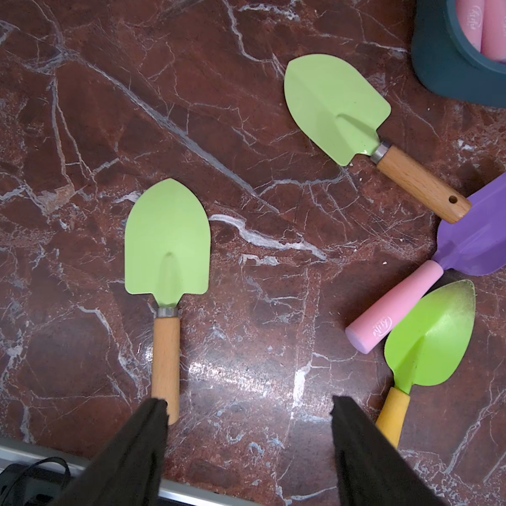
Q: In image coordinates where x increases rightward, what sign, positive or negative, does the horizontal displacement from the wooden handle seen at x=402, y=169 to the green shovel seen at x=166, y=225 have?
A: negative
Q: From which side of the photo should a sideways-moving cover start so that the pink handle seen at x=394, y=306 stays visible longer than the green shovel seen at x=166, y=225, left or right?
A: left
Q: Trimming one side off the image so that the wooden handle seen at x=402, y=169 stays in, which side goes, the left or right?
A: left
